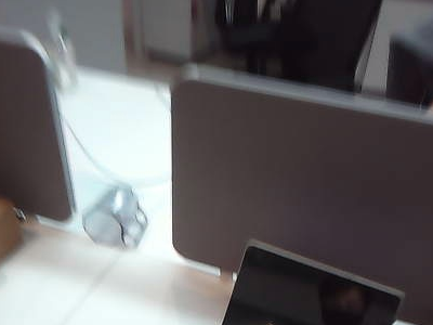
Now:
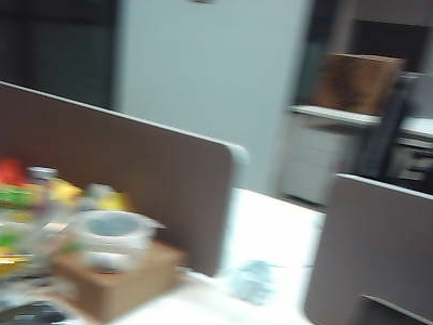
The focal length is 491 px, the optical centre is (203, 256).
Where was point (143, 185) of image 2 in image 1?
out of view
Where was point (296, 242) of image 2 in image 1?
[162, 144]
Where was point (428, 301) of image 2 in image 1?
[322, 224]
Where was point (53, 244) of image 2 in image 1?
out of view
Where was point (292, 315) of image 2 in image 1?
[172, 255]
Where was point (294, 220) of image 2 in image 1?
[157, 112]
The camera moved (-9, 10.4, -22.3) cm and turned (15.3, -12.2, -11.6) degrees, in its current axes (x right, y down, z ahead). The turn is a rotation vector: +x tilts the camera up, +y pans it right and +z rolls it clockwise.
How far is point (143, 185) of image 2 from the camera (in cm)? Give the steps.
Match in image 1: out of view, so can't triangulate
Depth ≈ 116.6 cm
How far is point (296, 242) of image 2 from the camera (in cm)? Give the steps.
Match in image 1: (162, 144)
Lens distortion: small
Corrected for the turn = (162, 144) rotated by (-15.3, 12.2, 11.6) degrees = (276, 281)
Disparity in y = 281 - 242 = 39 px
Pixels from centre = 281 - 256 = 25 px
Depth = (focal length · move down - pixels from centre · move ahead) / disparity = (491 · 10.4 - 25 · (-22.3)) / 39 = (5106.4 - (-557.5)) / 39 = 5663.9 / 39 = 145.2 cm
